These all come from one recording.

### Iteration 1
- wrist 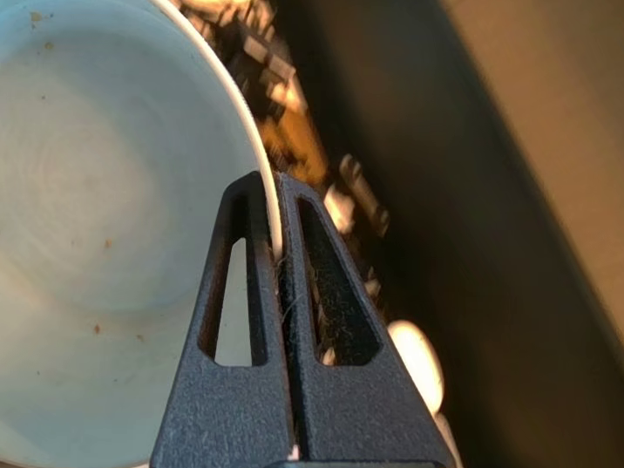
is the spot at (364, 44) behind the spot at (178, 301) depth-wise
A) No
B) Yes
B
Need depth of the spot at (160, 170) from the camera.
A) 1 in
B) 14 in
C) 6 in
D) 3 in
C

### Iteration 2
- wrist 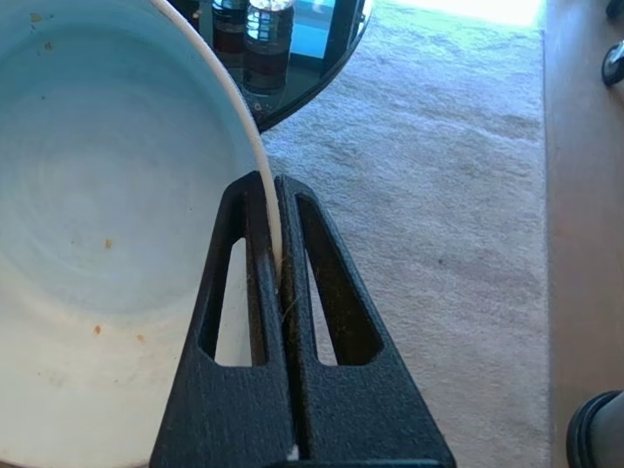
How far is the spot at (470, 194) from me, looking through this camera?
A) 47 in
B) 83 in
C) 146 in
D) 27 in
A
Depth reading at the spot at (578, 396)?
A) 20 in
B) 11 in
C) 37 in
C
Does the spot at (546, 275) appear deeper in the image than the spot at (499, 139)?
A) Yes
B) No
B

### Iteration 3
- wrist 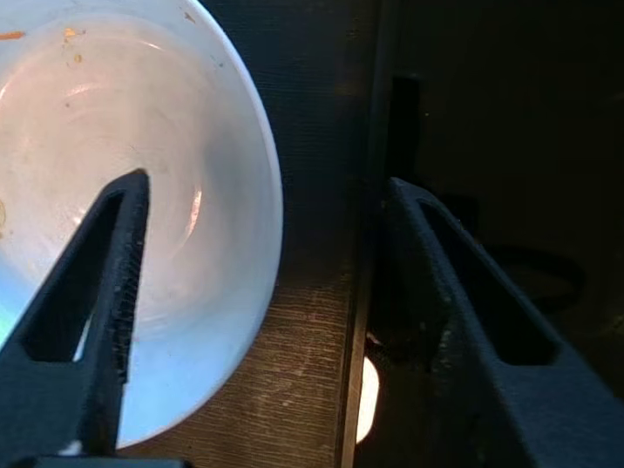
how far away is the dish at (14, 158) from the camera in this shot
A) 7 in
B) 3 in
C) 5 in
A
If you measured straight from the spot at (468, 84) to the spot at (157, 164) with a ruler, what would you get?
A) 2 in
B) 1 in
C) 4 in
C
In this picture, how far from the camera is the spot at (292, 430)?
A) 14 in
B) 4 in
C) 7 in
C
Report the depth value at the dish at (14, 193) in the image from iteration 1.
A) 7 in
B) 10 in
A
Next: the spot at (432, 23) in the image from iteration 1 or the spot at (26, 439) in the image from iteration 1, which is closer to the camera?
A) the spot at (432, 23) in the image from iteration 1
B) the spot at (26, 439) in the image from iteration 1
B

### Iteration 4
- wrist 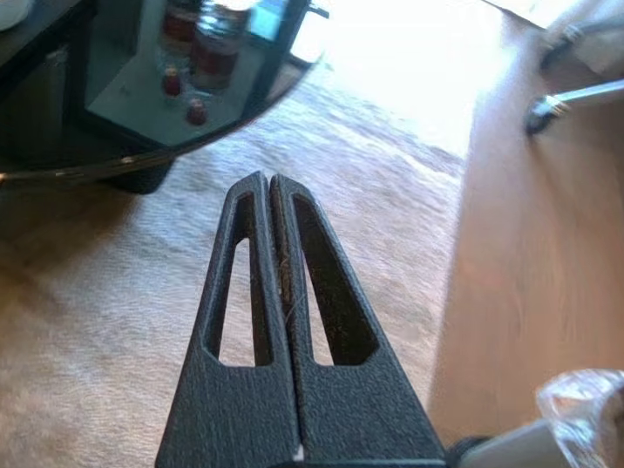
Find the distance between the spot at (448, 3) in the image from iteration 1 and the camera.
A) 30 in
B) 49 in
A
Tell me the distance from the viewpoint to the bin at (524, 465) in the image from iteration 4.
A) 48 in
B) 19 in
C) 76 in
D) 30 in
D
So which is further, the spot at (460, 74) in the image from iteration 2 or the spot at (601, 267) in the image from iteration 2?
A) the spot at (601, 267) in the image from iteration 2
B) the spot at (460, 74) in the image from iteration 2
B
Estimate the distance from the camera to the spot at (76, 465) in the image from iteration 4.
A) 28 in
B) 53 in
A
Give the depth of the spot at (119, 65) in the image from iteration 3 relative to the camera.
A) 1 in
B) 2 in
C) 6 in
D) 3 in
C
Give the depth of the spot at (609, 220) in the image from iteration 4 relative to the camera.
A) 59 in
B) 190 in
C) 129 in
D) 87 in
A
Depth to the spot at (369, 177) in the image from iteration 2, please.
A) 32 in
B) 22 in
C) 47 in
C
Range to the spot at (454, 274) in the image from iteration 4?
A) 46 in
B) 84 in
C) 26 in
A
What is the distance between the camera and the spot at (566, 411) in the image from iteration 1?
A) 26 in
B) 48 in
A
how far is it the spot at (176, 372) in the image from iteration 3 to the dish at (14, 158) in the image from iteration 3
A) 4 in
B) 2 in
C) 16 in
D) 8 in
A
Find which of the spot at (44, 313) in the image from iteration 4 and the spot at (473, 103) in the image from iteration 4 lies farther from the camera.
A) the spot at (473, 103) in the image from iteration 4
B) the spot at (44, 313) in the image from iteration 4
A
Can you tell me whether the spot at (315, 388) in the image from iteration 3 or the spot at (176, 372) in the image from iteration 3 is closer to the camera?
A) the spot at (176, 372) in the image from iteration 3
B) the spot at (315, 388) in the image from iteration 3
A
